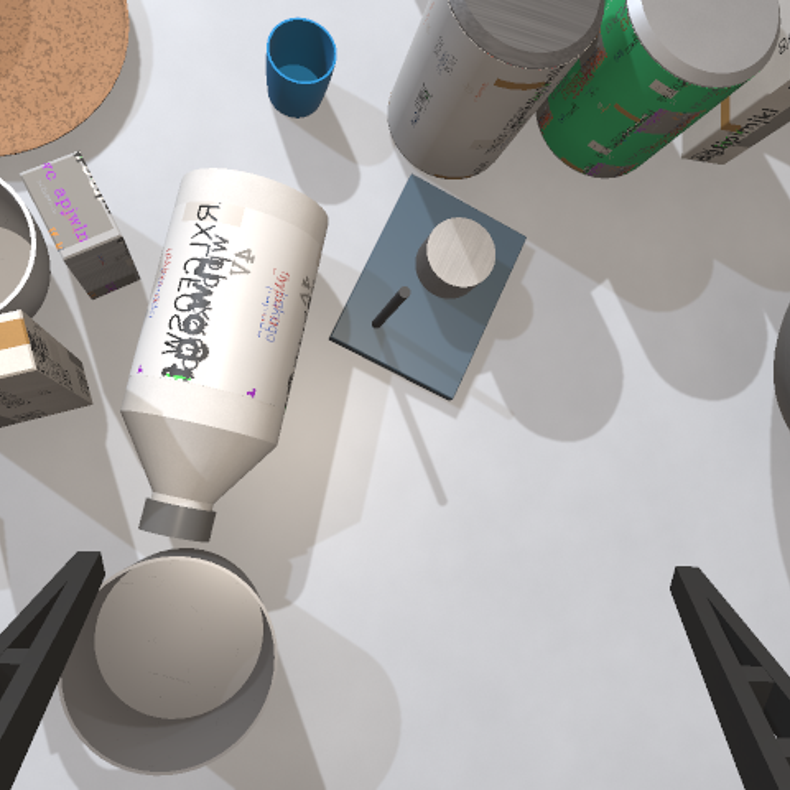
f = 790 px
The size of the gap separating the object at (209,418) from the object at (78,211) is 1.1 cm.
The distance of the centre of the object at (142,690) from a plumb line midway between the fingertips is 7.1 cm.
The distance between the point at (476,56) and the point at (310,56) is 12.3 cm.
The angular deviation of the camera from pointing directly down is 14 deg.
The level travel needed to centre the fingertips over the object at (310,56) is 21.8 cm.
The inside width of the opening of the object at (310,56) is 3.0 cm.
